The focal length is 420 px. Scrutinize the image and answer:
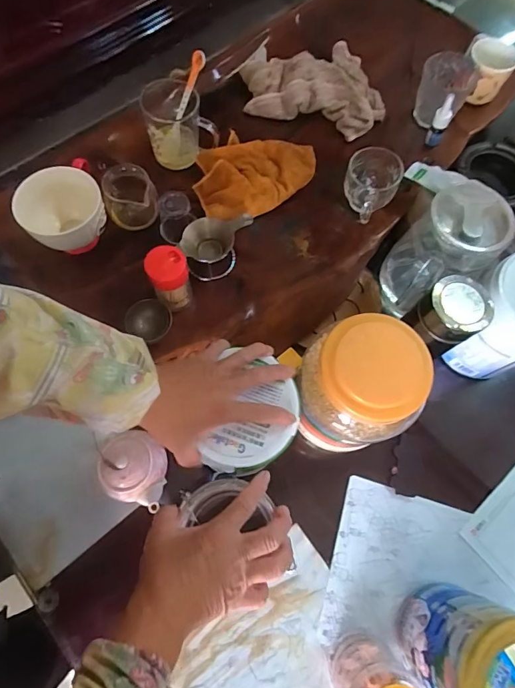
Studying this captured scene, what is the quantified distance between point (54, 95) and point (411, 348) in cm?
124.5

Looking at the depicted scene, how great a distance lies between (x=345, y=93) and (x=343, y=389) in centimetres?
54.0

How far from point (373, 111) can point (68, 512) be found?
760mm

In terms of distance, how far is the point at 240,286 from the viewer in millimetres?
611

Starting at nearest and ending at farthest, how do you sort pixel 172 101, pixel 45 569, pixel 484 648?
pixel 484 648
pixel 45 569
pixel 172 101

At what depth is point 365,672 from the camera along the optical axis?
470 mm

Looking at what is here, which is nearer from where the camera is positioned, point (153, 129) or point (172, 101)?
point (153, 129)

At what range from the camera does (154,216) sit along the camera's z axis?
2.032 ft

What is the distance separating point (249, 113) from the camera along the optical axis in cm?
72.5

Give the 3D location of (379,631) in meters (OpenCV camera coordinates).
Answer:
(0.155, 0.366, 0.546)

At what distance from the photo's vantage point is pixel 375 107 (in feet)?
2.289

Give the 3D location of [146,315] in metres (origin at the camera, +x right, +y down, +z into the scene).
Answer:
(-0.150, -0.039, 0.564)

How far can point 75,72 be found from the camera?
1146 mm

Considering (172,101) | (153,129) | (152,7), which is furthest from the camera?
(152,7)

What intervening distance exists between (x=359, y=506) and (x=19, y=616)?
21.88 inches

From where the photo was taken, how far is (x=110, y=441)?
0.536m

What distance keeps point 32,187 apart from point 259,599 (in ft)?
1.823

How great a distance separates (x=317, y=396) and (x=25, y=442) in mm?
422

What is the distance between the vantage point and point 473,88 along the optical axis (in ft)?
2.184

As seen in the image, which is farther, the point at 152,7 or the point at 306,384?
the point at 152,7

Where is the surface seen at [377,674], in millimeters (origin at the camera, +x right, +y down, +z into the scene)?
(130, 356, 465)

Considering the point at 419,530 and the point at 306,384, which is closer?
the point at 306,384

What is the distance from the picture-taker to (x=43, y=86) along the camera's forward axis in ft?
3.760
